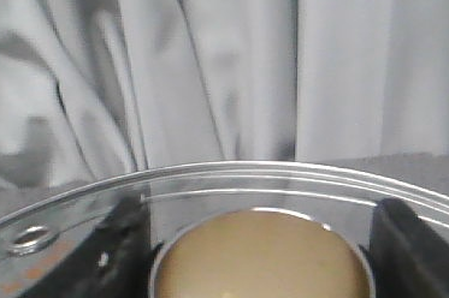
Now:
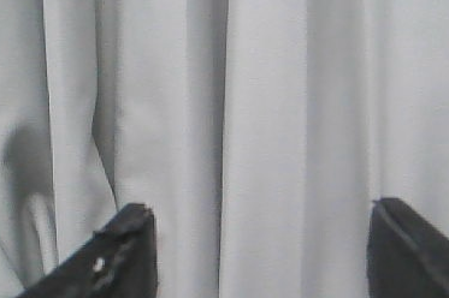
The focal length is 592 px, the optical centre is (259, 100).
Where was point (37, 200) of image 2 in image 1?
[104, 17]
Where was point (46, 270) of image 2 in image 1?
[121, 88]
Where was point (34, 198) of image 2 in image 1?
[100, 16]
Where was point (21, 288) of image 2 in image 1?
[98, 105]
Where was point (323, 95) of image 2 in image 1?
out of view
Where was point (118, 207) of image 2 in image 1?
[188, 24]
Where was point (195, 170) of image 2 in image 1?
out of view
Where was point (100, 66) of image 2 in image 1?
out of view
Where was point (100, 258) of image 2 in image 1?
on the gripper
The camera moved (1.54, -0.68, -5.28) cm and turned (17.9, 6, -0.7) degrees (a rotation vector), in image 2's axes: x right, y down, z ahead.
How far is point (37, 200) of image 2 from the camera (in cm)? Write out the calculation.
In image 1: (104, 17)
Lens distortion: small
With the camera's turn undone = (104, 17) rotated by (-17.9, -6, 0.7) degrees = (34, 202)
Shift in x = 34 - 37 = -3 px, too small to triangulate
Depth ≈ 62.0 cm
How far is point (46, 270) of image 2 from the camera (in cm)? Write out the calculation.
In image 1: (121, 88)
Lens distortion: small
With the camera's turn undone = (121, 88) rotated by (-17.9, -6, 0.7) degrees = (44, 279)
Shift in y = 279 - 270 = 9 px, too small to triangulate
Depth ≈ 61.7 cm
